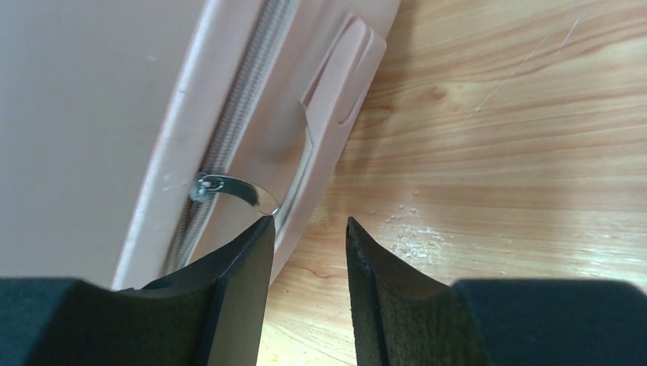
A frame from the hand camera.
- Which way, and how far, should the hand shift sideways to be centered on the thin scratch at (513, 75)?
- Right by 10.7 centimeters.
- how far is the thin scratch at (513, 75) in front of gripper along the direction its pointing
- 7.2 centimeters.
